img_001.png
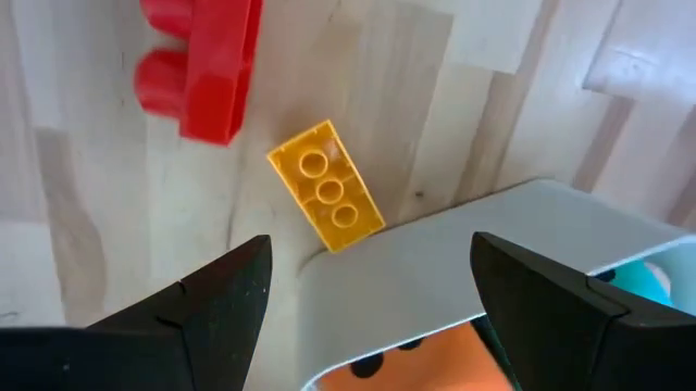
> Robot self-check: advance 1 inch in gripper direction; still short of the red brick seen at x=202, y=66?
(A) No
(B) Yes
(B)
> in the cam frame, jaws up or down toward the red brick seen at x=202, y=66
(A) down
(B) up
(B)
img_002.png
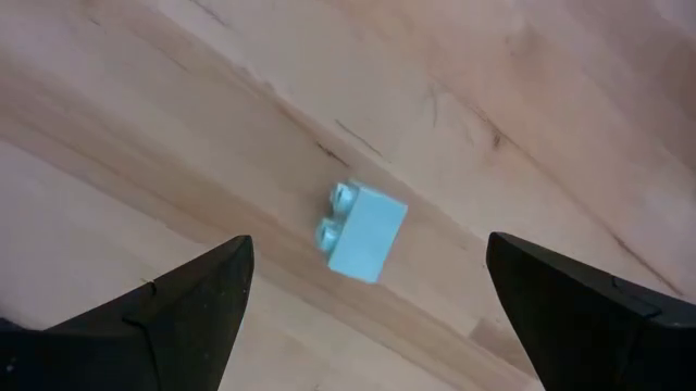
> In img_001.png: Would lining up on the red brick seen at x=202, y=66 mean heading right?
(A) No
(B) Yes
(A)
